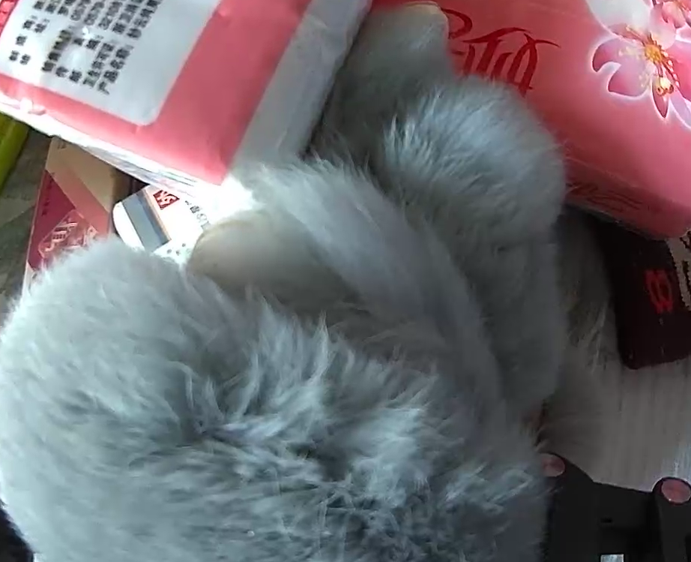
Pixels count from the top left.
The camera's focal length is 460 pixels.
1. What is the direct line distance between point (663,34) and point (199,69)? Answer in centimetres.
About 13.1cm
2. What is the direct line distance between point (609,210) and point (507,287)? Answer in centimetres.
About 6.0cm
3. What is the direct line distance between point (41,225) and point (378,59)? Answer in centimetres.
About 10.7cm
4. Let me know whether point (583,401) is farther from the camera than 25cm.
No
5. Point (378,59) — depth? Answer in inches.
About 3.4in
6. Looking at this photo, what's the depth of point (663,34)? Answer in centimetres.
About 9.9cm
